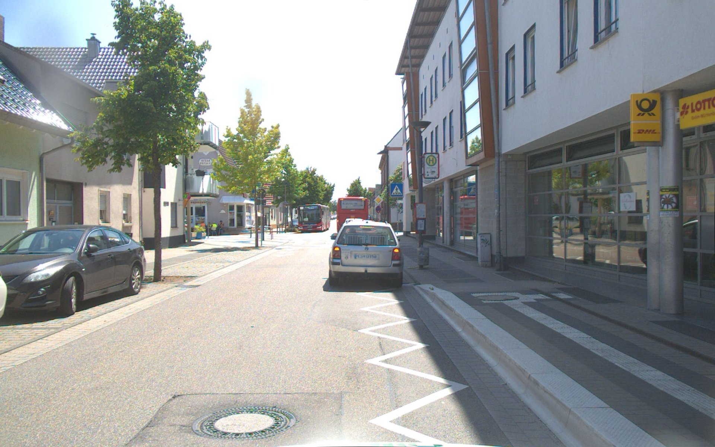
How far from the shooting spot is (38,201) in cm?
1837

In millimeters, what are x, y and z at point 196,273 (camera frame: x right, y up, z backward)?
(-4803, -1483, -17309)

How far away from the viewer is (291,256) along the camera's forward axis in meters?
24.0

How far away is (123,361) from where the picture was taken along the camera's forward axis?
6575mm

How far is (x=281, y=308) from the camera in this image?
10.3 metres

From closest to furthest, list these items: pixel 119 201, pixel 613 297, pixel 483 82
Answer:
pixel 613 297 → pixel 483 82 → pixel 119 201

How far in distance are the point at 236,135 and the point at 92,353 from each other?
27460 millimetres

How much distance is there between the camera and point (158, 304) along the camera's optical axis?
1126 centimetres

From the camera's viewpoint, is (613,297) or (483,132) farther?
(483,132)

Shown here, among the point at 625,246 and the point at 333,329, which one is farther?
the point at 625,246

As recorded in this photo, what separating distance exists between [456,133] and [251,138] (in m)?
13.6

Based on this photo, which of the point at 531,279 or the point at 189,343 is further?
the point at 531,279

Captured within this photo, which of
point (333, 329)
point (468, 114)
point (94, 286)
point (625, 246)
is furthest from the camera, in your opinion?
point (468, 114)

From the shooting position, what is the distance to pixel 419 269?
17.7 metres

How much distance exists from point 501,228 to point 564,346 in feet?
36.2

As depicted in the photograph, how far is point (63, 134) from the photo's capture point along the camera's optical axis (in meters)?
18.2

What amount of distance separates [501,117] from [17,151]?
45.5 ft

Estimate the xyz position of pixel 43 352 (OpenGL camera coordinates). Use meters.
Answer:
(-3.90, -1.54, -7.34)

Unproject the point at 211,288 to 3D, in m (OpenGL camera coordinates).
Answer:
(-3.42, -1.47, -13.52)

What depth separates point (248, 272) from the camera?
17.6 meters

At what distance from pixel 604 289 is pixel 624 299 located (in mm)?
1111

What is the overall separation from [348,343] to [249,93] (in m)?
27.4

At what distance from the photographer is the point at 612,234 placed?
13.1 metres
